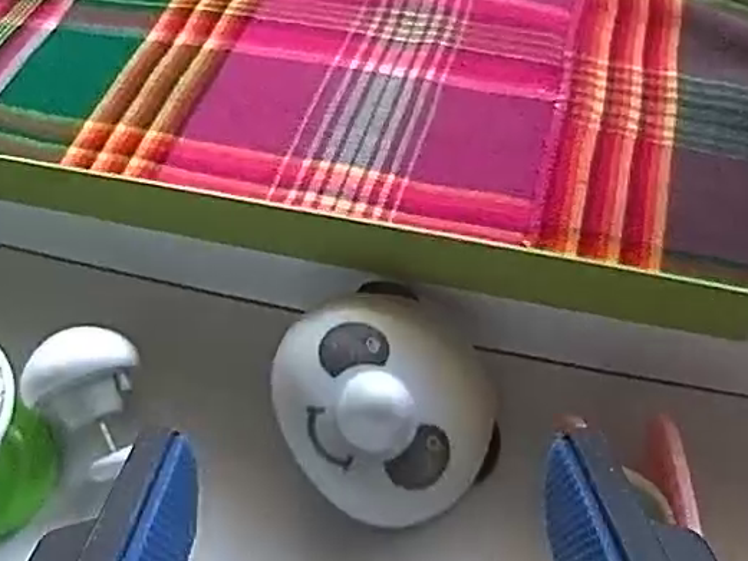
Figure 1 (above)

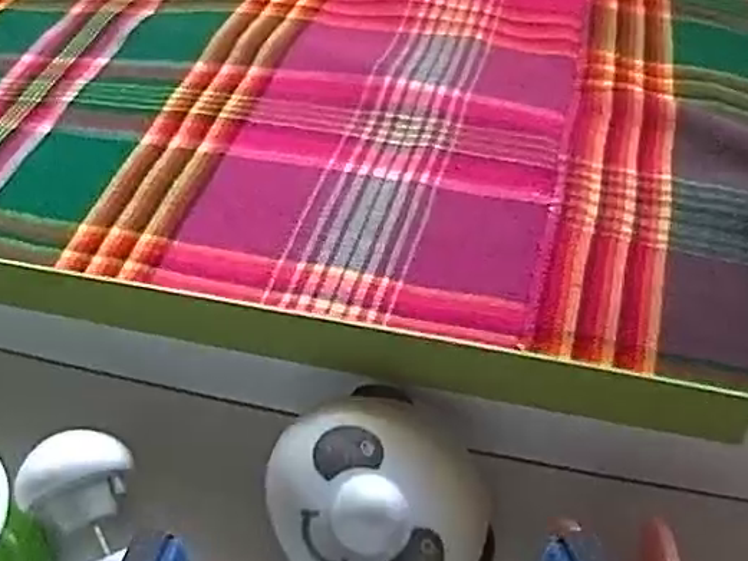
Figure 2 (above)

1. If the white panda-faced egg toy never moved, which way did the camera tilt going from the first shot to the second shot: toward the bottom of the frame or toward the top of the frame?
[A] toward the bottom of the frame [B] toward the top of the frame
B
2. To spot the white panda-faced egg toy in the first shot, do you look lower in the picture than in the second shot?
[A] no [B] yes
A
